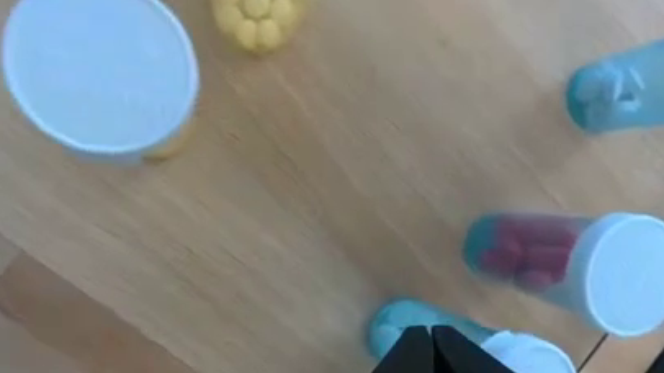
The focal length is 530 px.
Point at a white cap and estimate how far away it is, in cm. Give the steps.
Position in the image: (98, 51)
Endpoints: (37, 127), (161, 3)
Span in pixels = sqrt((161 - 37)**2 + (127 - 3)**2) = 175 px
Real span ~ 2.6 cm
Distance = focal length * real span / span in pixels = 530 * 2.6 / 175 = 7.9 cm
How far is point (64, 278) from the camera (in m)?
0.135
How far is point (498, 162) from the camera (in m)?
0.168
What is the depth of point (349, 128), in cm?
15.3
